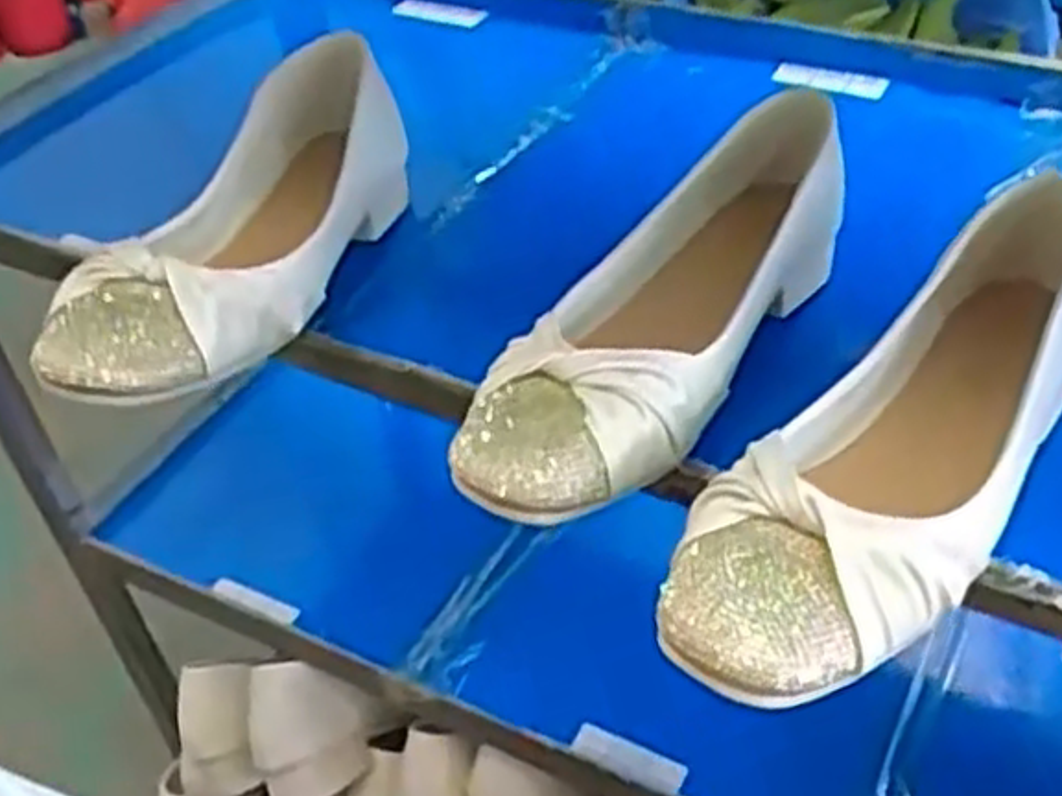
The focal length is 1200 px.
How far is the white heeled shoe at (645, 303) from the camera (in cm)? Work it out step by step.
Edge pixels: (460, 493), (838, 129)
Actual span across the line of sight ~ 21.9 cm
Span in pixels = sqrt((838 - 460)**2 + (493 - 129)**2) = 525 px
Distance from the camera = focal length * actual span / span in pixels = 1200 * 21.9 / 525 = 50.1 cm
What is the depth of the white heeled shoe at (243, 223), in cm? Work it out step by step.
Edge pixels: (44, 387), (376, 60)
Actual span across the line of sight ~ 21.0 cm
Span in pixels = sqrt((376 - 44)**2 + (387 - 60)**2) = 466 px
Distance from the camera = focal length * actual span / span in pixels = 1200 * 21.0 / 466 = 54.1 cm
